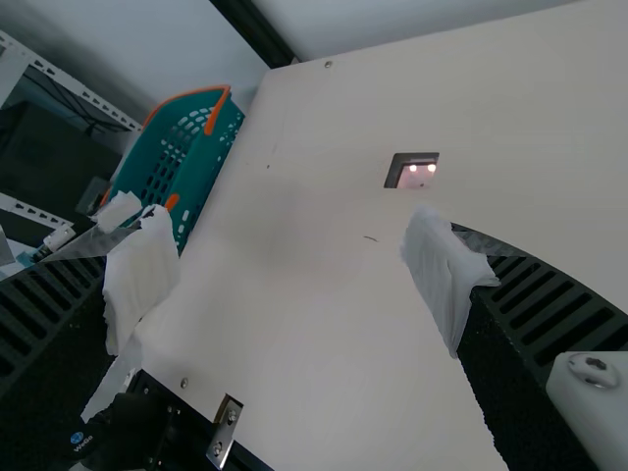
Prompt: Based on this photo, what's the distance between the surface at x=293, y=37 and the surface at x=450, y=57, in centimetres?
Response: 33.7 cm

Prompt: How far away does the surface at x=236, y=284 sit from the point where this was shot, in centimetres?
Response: 57.3 cm

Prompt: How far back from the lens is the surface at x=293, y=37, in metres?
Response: 0.723 m

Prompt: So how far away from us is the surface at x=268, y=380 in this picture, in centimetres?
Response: 47.2 cm

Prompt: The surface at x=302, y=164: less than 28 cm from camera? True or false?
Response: false

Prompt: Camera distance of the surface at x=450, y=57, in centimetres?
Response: 50.8 cm

